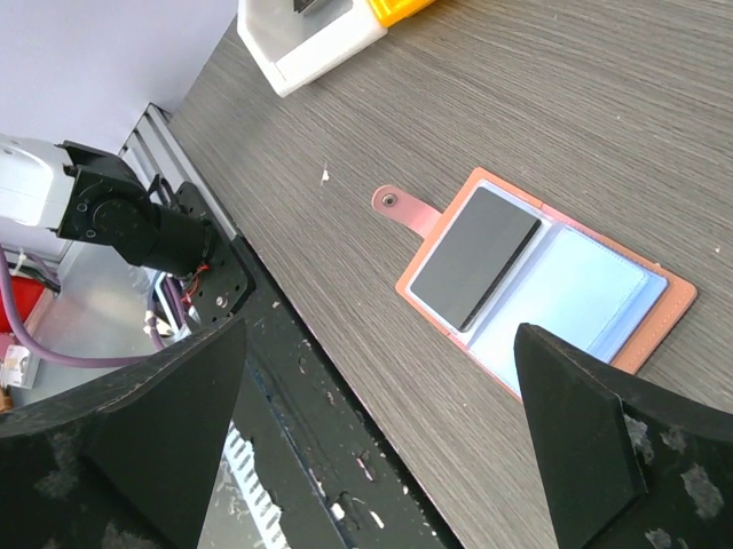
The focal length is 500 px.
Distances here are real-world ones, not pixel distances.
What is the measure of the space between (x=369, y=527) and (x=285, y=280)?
8.31 inches

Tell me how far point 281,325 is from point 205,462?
30.8cm

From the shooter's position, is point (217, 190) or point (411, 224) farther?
point (217, 190)

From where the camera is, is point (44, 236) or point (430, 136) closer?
point (430, 136)

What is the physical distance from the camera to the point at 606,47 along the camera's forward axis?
307 millimetres

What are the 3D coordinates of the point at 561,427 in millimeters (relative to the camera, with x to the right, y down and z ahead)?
(44, 34, 109)

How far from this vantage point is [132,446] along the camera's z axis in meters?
0.086

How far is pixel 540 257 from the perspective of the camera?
0.946 ft

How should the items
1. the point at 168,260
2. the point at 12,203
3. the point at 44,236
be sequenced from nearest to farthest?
the point at 12,203 → the point at 168,260 → the point at 44,236

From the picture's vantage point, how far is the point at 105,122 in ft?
2.280

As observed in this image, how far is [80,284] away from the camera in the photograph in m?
0.699

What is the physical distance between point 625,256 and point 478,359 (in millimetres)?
101

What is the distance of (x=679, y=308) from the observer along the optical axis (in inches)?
9.48

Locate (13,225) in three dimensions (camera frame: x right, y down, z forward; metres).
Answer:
(-0.494, -0.068, 0.707)

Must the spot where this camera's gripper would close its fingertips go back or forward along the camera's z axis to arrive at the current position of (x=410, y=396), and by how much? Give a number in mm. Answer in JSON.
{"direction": "forward", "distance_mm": 182}

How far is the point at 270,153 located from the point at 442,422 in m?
0.321

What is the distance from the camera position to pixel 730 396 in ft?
0.734

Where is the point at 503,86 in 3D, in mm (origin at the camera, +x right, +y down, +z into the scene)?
(97, -134, 347)

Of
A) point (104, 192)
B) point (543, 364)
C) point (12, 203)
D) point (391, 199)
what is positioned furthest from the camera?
point (104, 192)

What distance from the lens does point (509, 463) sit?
0.280 metres

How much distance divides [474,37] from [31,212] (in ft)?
1.197

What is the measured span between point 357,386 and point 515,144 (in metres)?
0.202

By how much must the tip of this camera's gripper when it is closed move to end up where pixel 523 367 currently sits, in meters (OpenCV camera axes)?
(0.042, 0.009, -0.010)

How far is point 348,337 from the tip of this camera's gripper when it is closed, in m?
0.231

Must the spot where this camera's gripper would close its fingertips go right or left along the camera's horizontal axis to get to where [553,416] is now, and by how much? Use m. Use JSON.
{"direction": "right", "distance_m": 0.041}

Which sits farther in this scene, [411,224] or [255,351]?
[255,351]

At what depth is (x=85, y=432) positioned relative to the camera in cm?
7.4
